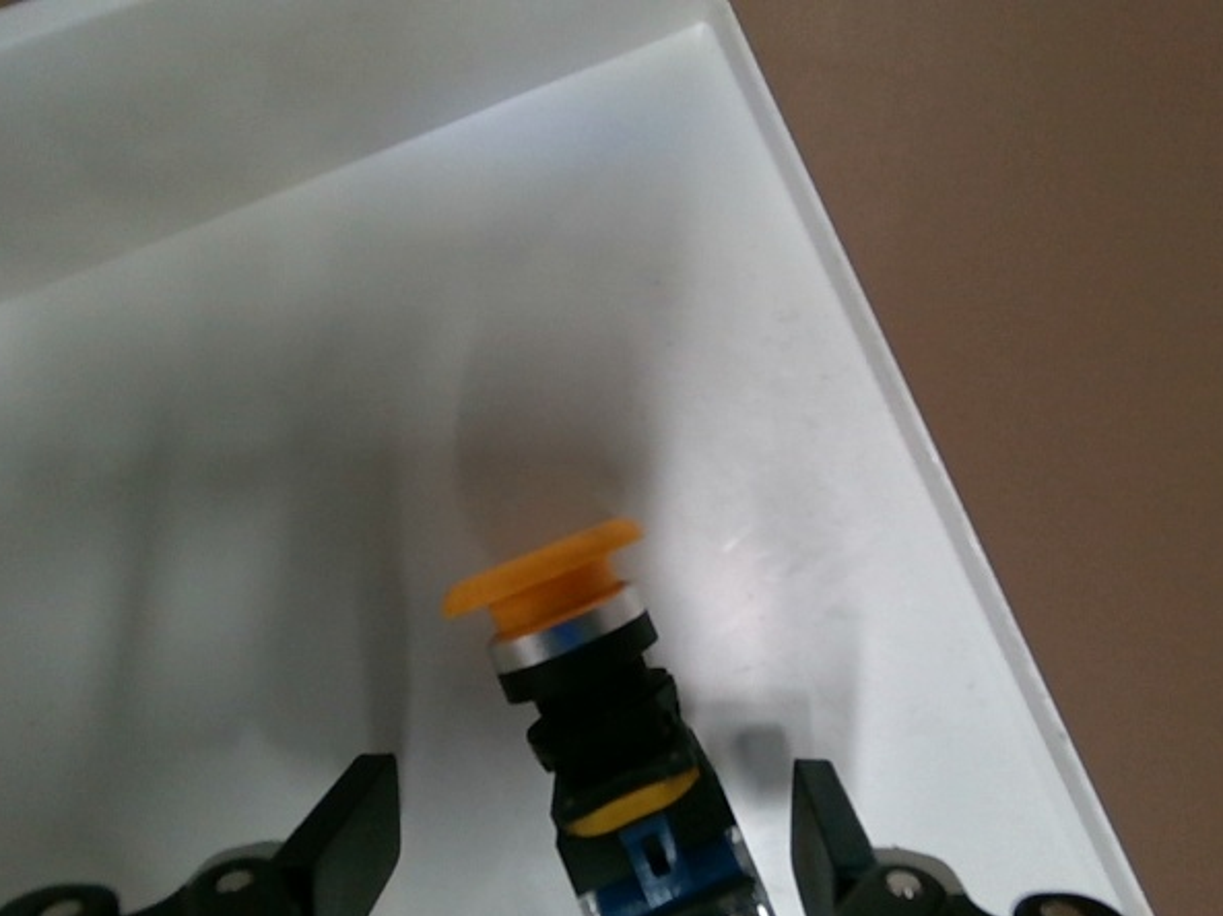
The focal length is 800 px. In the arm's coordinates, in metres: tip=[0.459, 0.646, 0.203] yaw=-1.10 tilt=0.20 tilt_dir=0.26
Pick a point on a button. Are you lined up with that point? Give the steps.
Button: at (599, 766)
Spot straight below the gripper: (602, 788)
Offset right in the image ≈ 0.000 m
Offset up in the image ≈ 0.013 m
Image right, in the arm's axes = (cos(yaw), sin(yaw)) = (cos(-1.10), sin(-1.10)) = (0.454, -0.891)
Image up, in the arm's axes = (-sin(yaw), cos(yaw)) = (0.891, 0.454)
Move = offset right * image right + offset up * image up = 0.000 * (0.454, -0.891) + 0.013 * (0.891, 0.454) = (0.012, 0.006) m
Target = tip + move = (0.459, 0.646) + (0.012, 0.006) = (0.471, 0.652) m
Length of the move = sqrt(0.012^2 + 0.006^2) = 0.013 m
Lined up (within 0.02 m)? 0.013 < 0.02, so yes
